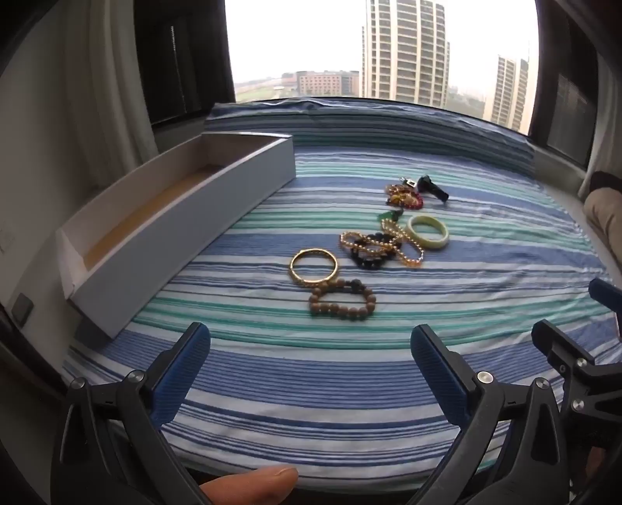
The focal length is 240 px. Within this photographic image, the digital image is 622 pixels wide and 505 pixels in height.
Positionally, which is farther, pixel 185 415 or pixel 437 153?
pixel 437 153

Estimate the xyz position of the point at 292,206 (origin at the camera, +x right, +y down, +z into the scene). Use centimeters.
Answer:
(-3.0, -9.0, 41.8)

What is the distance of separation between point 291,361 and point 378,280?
0.147 m

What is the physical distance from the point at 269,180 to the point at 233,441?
408 millimetres

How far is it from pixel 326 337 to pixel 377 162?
467 millimetres

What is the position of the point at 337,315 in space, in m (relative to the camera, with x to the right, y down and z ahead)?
(0.032, 0.065, 0.262)

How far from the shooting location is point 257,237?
0.365 metres

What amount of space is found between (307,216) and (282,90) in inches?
23.93

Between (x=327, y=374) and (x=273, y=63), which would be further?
(x=273, y=63)

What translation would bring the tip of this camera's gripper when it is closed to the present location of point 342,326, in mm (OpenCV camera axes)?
(37, 40, 120)

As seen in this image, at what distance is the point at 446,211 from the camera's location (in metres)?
0.394

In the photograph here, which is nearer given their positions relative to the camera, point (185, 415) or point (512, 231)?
point (185, 415)

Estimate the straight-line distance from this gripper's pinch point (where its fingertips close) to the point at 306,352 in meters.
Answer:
0.119

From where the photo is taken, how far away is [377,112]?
0.567 metres

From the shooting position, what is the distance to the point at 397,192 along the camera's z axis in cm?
42.8

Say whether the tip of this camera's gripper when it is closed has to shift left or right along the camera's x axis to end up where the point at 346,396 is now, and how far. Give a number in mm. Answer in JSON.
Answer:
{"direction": "right", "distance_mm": 36}

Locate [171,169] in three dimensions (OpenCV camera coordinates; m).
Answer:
(-0.347, -0.223, 0.505)

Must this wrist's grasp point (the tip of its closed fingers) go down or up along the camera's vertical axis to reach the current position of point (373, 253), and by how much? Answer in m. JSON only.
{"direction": "up", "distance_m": 0.039}

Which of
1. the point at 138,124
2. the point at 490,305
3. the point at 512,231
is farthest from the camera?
the point at 138,124

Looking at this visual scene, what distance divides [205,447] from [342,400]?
140 millimetres

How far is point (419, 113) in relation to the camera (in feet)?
1.830

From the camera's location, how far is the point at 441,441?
0.483 ft

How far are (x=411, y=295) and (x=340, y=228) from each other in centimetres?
15.4

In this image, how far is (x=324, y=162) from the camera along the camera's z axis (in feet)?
1.799

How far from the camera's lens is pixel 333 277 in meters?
0.299

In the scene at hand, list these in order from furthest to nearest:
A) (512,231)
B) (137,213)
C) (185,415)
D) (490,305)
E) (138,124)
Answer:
(138,124) → (137,213) → (512,231) → (490,305) → (185,415)

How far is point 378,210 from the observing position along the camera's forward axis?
0.399 meters
